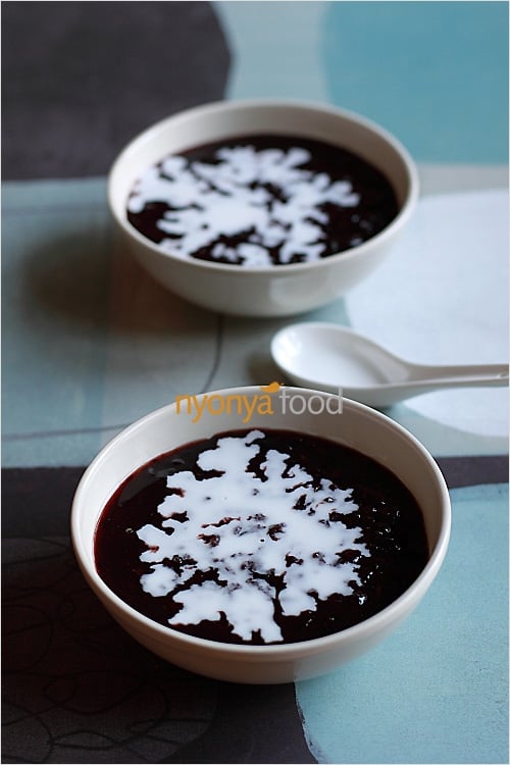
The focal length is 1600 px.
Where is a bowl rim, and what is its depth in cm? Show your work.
Pixel: (266, 649)
Edges: (73, 548), (444, 557)
Span in pixels = sqrt((444 - 73)^2 + (557 - 548)^2) = 371 px
Physical span ≈ 10.7 cm
Distance from the camera = focal length * physical span / span in pixels = 1600 * 10.7 / 371 = 46.1 cm
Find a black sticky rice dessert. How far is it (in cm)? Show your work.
Pixel: (260, 537)
Edges: (95, 543), (425, 537)
Span in pixels = sqrt((425 - 95)^2 + (543 - 537)^2) = 330 px
Physical span ≈ 10.3 cm
Distance from the camera = focal length * physical span / span in pixels = 1600 * 10.3 / 330 = 49.9 cm
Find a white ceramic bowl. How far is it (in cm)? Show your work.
Pixel: (328, 426)
Edges: (74, 546), (448, 506)
Span in pixels = sqrt((448 - 74)^2 + (546 - 506)^2) = 376 px
Physical span ≈ 11.8 cm
Distance from the camera = focal length * physical span / span in pixels = 1600 * 11.8 / 376 = 50.2 cm
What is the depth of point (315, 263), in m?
0.60
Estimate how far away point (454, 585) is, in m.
0.53
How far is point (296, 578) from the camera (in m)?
0.49
